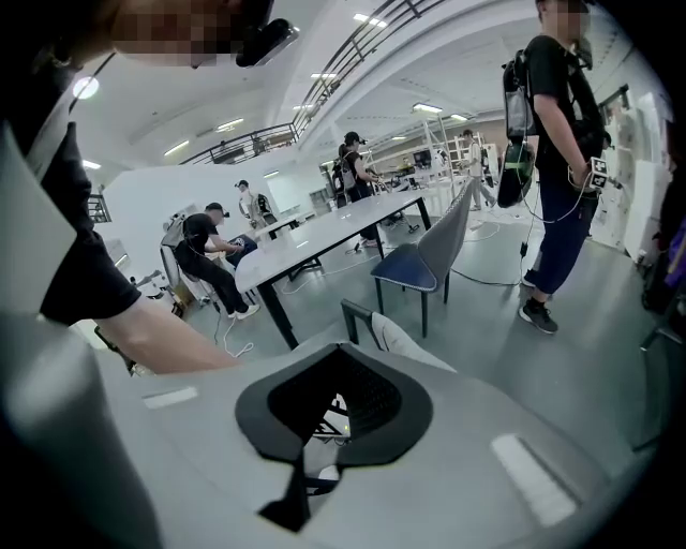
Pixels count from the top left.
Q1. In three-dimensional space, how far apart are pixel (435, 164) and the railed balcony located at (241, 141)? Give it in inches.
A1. 200.8 inches

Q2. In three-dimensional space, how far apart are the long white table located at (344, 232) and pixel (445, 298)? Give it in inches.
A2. 32.8 inches

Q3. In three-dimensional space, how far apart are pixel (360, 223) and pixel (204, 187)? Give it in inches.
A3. 152.2 inches

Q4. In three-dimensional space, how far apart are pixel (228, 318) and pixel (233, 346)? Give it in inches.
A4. 23.2 inches

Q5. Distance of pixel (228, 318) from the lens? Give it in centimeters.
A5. 171.2 centimeters

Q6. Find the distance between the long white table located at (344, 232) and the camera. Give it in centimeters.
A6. 60.7 centimeters

